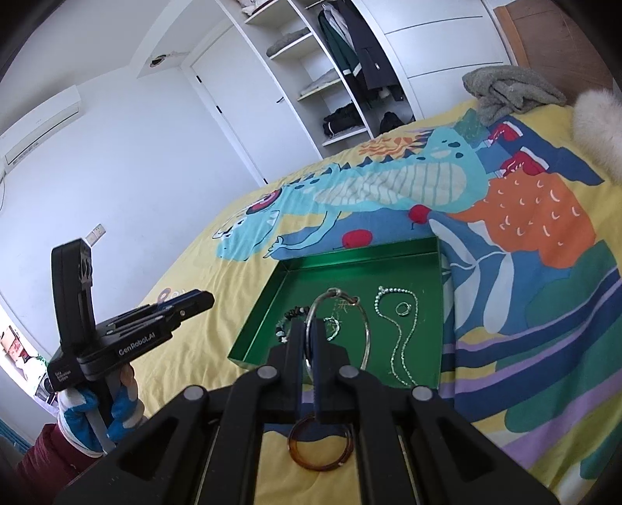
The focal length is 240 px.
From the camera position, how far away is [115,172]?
1.357 metres

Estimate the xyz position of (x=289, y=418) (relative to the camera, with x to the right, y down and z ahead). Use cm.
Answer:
(-0.6, 5.1, 6.6)

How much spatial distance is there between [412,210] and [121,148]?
218.5 cm

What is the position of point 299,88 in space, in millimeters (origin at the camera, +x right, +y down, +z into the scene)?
(-64, -1251, 1397)

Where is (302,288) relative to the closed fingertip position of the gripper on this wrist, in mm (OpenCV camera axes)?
(-11, 13, 299)

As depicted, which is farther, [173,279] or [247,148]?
[247,148]

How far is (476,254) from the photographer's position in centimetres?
27.1

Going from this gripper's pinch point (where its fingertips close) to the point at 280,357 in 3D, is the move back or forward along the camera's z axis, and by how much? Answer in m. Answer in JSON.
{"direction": "back", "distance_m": 0.039}

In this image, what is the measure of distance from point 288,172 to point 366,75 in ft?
4.834

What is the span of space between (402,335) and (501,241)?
193mm

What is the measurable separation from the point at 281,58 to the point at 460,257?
1.734 meters

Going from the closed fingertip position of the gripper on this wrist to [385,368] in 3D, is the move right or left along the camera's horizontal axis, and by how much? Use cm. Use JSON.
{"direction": "right", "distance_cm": 8.9}

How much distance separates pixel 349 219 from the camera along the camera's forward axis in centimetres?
51.6

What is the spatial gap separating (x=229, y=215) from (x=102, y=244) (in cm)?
113.8

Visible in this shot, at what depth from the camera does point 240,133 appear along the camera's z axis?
2237mm

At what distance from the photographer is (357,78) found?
112.8 cm

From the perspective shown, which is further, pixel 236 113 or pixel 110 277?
pixel 236 113

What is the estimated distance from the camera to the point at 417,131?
77.8 centimetres

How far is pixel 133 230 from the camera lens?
150.2 cm

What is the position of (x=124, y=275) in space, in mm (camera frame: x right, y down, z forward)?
(-1393, 107, 1424)

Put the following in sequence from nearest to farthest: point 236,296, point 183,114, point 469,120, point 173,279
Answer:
point 236,296 → point 469,120 → point 173,279 → point 183,114

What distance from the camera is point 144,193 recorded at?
1589mm

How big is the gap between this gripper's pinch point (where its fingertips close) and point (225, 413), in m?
0.077

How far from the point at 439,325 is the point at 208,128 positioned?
2.679 meters

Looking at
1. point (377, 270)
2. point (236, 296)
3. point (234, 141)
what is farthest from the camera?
point (234, 141)

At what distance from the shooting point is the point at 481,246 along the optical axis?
0.272m

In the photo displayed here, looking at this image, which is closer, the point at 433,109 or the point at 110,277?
the point at 433,109
